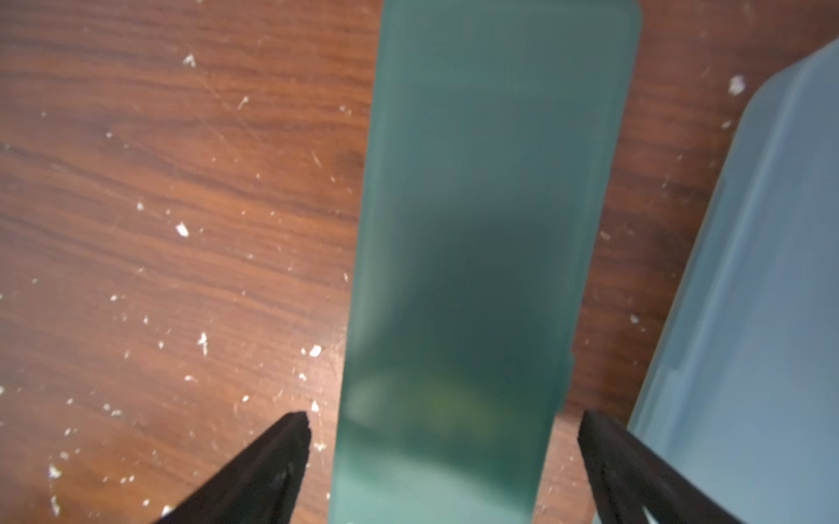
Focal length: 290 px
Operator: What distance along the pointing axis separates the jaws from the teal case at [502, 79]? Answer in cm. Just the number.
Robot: 4.0
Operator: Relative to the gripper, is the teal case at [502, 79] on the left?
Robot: No.
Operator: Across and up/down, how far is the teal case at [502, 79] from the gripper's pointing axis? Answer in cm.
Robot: 2.1 right, then 9.4 up
